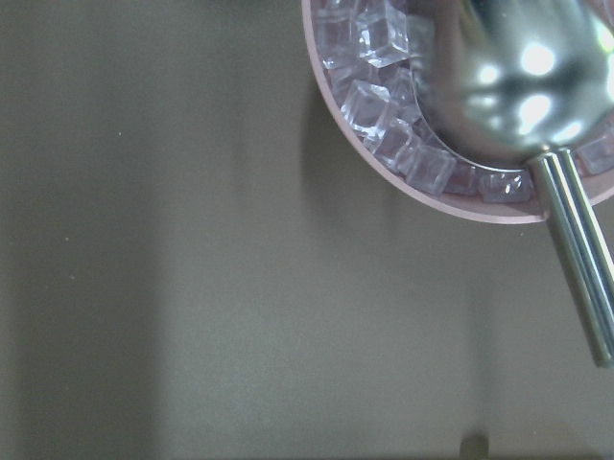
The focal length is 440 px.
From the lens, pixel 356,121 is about 22.6 centimeters away.
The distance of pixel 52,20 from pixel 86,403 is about 24.5 centimeters.
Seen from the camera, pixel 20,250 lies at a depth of 28.0 centimeters.
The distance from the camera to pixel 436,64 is 21.7 centimeters.
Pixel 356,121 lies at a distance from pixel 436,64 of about 4.7 centimeters.
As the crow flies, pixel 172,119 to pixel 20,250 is 12.7 centimeters.
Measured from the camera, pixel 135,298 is 29.0 centimeters away.
